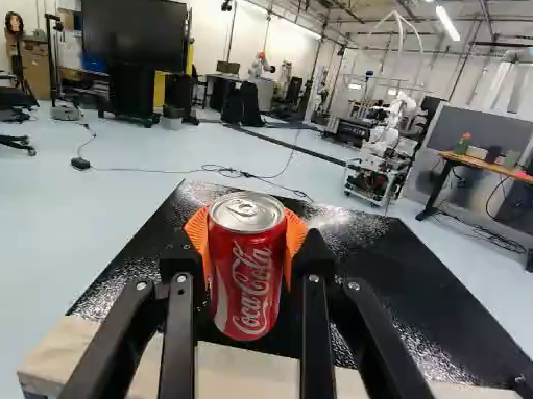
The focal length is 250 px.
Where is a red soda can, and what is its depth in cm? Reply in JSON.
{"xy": [247, 275], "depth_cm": 17.3}
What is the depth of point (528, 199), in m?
2.393
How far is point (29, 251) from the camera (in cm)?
127.6
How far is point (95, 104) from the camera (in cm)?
500.8
